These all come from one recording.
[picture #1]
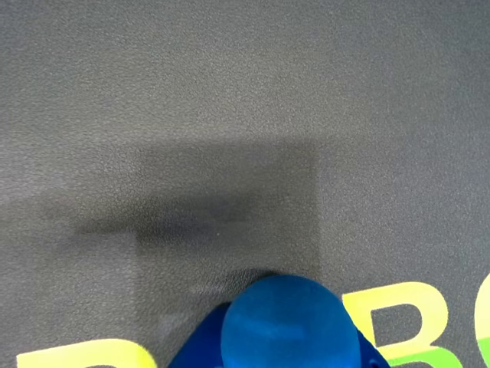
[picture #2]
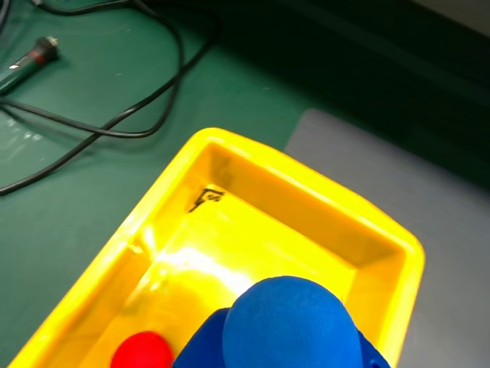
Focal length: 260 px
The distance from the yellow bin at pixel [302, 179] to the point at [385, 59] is 0.179 metres.
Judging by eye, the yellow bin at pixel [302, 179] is 0.146 metres from the camera.
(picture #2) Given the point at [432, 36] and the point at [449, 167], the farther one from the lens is the point at [432, 36].
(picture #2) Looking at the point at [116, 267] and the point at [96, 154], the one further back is the point at [96, 154].
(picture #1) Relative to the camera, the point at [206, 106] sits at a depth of 0.106 metres.
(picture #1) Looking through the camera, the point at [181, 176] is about 0.103 metres away.
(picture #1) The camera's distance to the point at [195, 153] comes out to 0.104 metres.
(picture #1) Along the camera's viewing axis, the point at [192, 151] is 0.104 metres out.
